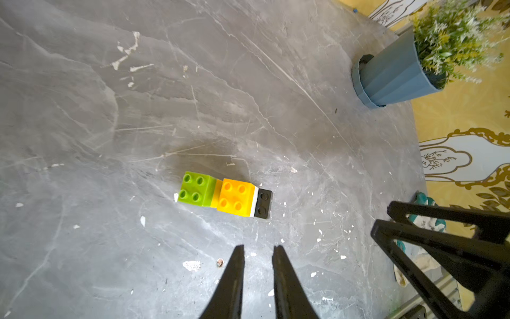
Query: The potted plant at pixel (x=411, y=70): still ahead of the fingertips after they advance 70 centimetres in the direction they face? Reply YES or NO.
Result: NO
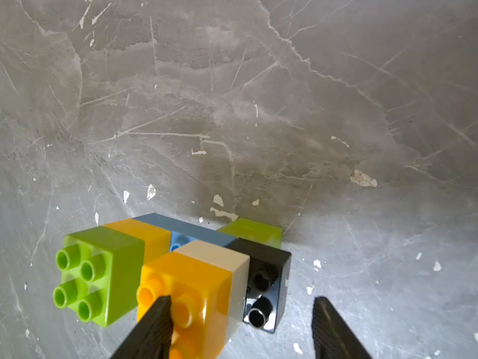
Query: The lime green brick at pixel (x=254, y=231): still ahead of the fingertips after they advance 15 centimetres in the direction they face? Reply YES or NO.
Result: NO
